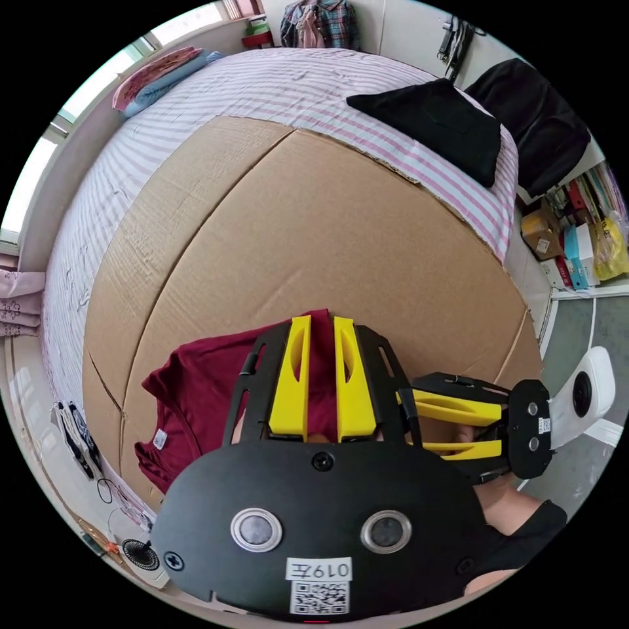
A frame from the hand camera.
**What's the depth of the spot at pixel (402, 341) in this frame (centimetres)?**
Close to 26.0 cm.

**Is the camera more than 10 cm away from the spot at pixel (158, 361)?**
Yes.

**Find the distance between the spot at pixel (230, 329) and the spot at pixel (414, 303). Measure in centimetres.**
roughly 29.1 cm

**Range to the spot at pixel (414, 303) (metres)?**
Somewhere near 0.259 m.

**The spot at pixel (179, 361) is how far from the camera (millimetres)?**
Approximately 270 mm.

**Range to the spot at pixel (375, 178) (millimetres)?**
Roughly 261 mm from the viewpoint.

